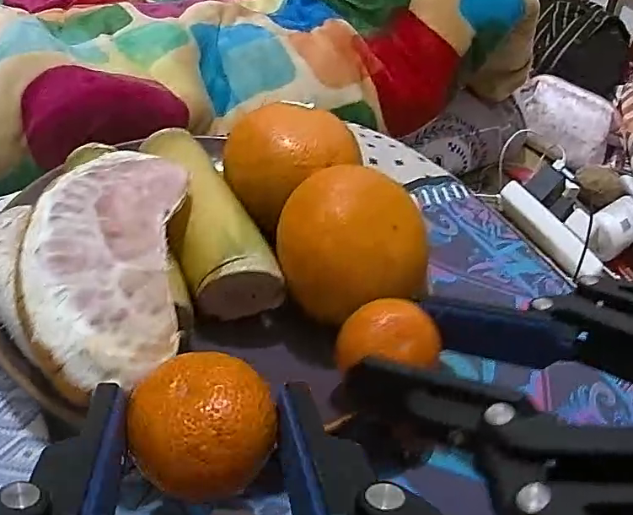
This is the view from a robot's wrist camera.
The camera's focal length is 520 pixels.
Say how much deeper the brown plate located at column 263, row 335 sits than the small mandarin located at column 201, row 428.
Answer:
98 millimetres
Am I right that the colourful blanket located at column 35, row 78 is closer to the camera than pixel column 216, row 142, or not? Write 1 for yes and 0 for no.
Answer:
0
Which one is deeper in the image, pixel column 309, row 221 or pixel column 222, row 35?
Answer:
Pixel column 222, row 35
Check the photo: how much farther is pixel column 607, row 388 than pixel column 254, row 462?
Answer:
120 millimetres
